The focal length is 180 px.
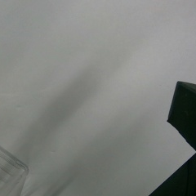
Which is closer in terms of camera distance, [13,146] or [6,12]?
[6,12]

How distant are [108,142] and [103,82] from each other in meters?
0.061

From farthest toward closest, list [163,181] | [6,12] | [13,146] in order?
1. [163,181]
2. [13,146]
3. [6,12]

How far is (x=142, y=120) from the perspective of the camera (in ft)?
0.608

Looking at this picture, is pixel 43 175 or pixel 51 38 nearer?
pixel 51 38

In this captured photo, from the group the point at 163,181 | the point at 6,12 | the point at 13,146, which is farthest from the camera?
the point at 163,181

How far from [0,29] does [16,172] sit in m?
0.138

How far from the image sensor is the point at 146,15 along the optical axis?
16.8cm

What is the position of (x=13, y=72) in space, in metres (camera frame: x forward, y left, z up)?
(0.153, 0.077, 0.024)

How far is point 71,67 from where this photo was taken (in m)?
0.163

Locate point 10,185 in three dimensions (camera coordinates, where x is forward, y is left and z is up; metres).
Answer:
(0.170, 0.089, -0.089)

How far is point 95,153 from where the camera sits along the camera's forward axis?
0.182 meters

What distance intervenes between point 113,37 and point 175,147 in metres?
0.130

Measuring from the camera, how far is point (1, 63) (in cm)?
14.9

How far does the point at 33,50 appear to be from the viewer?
15.3 centimetres

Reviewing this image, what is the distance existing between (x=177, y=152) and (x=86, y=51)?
0.142 metres

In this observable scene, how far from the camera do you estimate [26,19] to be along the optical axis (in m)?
0.147

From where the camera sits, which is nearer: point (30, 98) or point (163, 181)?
point (30, 98)

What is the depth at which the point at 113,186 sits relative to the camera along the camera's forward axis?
0.631 ft

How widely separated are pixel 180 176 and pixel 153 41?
0.486 ft

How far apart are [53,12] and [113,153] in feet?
0.481

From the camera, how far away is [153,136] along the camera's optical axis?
0.191 m

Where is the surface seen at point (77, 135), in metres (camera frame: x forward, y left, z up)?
(0.175, 0.021, -0.037)
